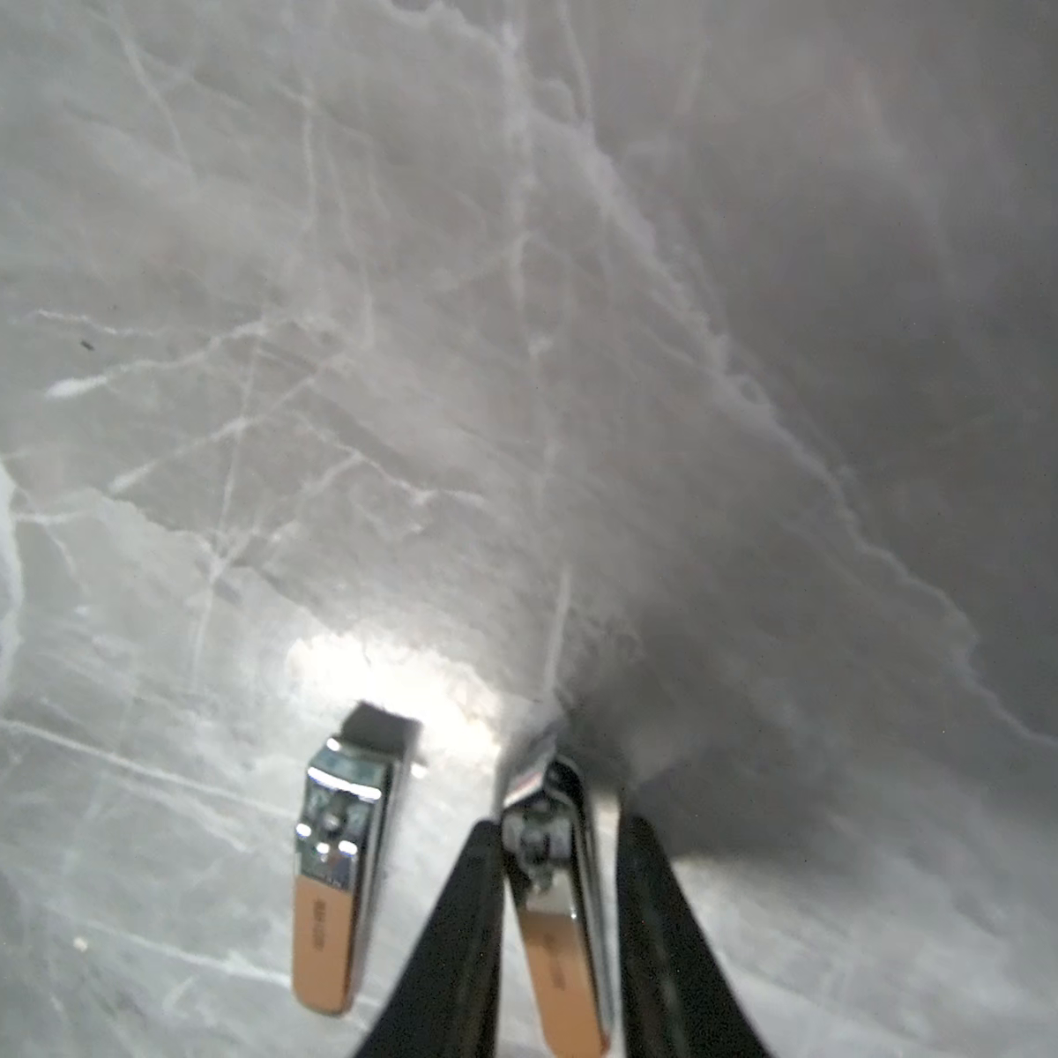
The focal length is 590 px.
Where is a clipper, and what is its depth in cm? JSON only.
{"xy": [547, 831], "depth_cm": 9.1}
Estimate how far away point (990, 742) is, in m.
0.083
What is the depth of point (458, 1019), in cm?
6.8
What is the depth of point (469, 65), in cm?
7.3
